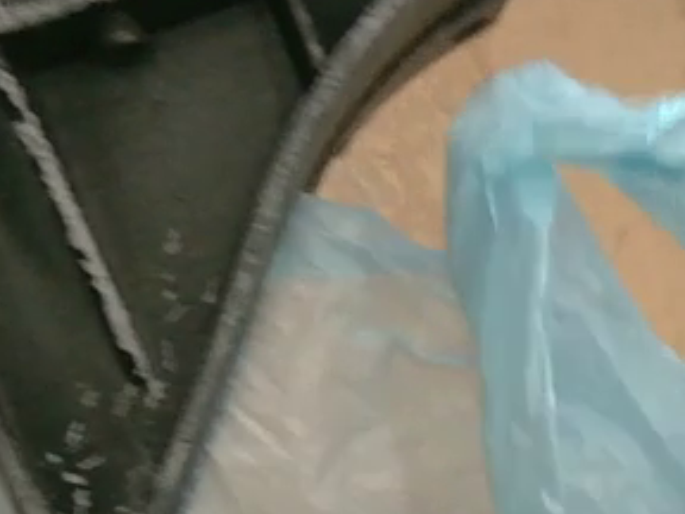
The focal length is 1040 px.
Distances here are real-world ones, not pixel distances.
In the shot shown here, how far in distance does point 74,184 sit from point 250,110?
2.6 centimetres

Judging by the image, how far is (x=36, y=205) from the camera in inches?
5.89

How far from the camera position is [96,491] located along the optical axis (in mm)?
150

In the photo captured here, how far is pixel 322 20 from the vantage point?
0.489 ft

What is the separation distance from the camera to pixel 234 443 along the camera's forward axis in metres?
0.161

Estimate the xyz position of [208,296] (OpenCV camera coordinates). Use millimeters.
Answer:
(-19, 6, 151)

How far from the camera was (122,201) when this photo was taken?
0.150 m

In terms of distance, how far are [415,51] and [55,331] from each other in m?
0.069

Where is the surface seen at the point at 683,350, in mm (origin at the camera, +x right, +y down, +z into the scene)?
(183, 49, 535)

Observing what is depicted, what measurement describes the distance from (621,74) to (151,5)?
1.697 feet

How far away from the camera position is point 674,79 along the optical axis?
634 millimetres

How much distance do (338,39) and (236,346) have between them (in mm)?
45

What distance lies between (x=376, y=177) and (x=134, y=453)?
38.5 centimetres

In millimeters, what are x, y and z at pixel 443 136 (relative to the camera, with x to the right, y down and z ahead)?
(55, -62, 554)

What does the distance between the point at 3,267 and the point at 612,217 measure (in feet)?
1.502

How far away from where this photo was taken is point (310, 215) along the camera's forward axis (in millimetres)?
163

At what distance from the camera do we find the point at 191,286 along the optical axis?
150 mm

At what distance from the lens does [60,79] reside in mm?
149
